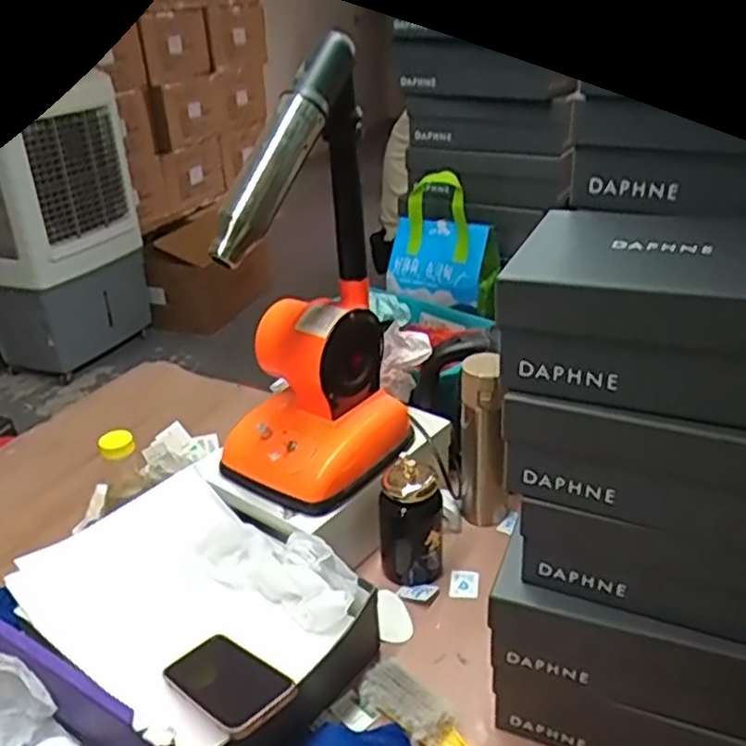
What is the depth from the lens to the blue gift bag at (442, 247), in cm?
132.4
